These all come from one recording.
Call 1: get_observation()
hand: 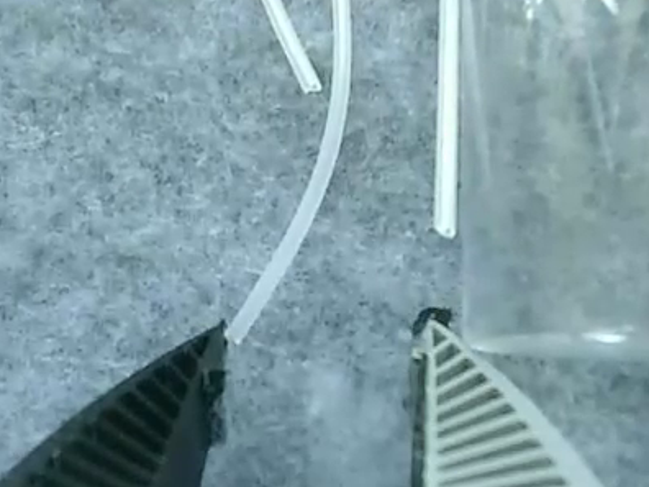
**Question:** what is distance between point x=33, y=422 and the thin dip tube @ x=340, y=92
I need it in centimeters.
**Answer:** about 8 centimeters

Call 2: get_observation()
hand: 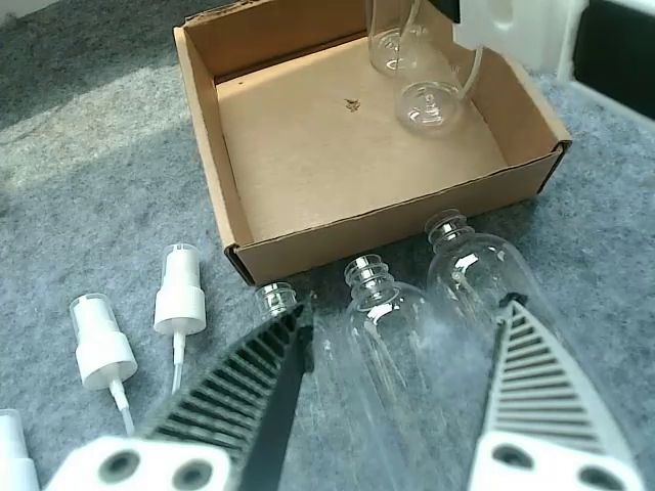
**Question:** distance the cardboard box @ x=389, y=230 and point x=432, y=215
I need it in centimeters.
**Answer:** about 2 centimeters

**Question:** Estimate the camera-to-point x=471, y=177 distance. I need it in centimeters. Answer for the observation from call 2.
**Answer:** about 24 centimeters

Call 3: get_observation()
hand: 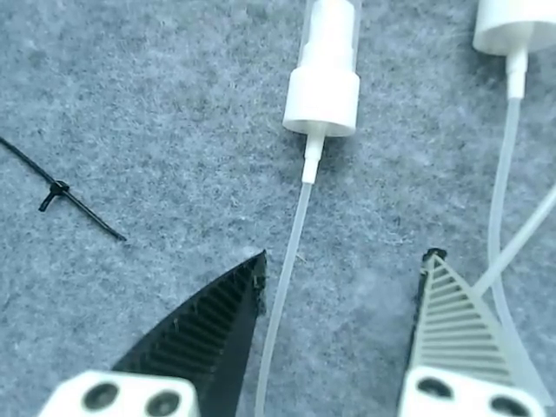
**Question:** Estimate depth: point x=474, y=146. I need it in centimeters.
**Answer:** about 13 centimeters

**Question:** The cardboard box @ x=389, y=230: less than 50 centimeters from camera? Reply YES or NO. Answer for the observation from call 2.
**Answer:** YES

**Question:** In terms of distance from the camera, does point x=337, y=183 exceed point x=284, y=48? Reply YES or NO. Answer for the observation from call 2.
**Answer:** NO

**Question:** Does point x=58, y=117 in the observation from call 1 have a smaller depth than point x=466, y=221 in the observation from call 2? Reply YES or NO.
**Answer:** YES

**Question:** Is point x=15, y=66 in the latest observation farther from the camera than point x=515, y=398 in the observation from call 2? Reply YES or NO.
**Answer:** YES

